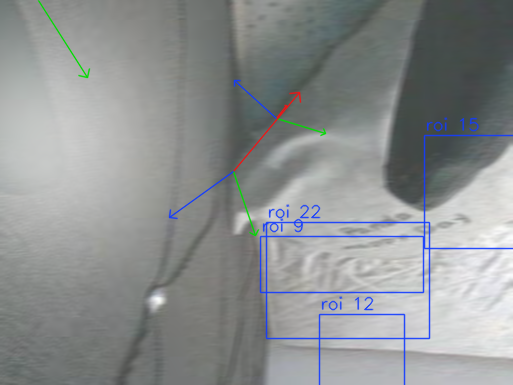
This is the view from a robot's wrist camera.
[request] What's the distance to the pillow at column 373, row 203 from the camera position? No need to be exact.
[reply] ~52 centimeters
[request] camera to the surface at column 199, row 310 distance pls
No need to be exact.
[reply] ~44 centimeters
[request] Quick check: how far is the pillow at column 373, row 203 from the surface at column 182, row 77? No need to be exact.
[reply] ~26 centimeters
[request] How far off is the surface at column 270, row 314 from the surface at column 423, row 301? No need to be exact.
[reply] ~36 centimeters
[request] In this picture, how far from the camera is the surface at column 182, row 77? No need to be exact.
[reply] ~34 centimeters
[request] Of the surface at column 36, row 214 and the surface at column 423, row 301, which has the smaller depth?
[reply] the surface at column 36, row 214
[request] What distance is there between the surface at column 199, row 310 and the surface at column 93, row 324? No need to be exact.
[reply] ~23 centimeters
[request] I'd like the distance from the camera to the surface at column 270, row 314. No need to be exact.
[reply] ~120 centimeters
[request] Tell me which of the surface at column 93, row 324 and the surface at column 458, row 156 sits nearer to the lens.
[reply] the surface at column 458, row 156
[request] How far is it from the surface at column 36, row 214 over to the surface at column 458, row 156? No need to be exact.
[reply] ~13 centimeters
